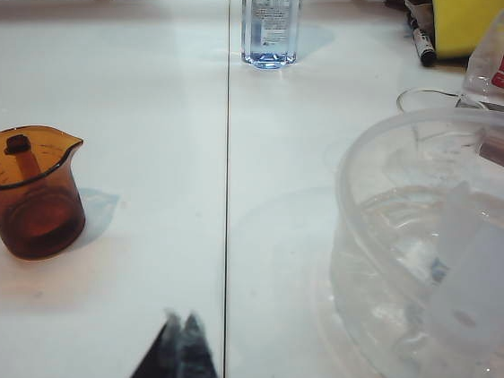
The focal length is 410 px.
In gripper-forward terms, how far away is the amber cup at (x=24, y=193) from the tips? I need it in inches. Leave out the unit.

4.4

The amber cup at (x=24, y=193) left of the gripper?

yes

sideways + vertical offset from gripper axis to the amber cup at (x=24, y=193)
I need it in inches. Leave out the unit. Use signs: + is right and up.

-3.8, -1.7

